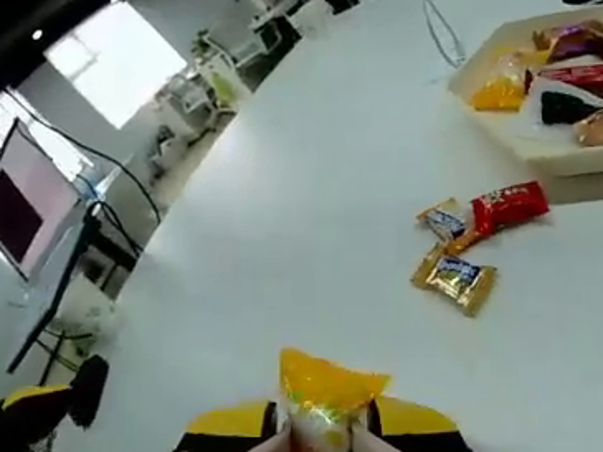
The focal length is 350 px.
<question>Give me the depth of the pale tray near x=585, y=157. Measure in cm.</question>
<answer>12.9 centimetres</answer>
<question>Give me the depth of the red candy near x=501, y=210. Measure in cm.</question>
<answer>16.4 centimetres</answer>
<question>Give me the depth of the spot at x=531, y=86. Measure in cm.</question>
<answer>19.5 centimetres</answer>
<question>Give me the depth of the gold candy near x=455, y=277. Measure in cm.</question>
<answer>16.4 centimetres</answer>
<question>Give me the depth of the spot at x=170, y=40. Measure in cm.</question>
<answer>474.9 centimetres</answer>
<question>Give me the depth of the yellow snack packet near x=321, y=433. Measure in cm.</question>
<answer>10.3 centimetres</answer>
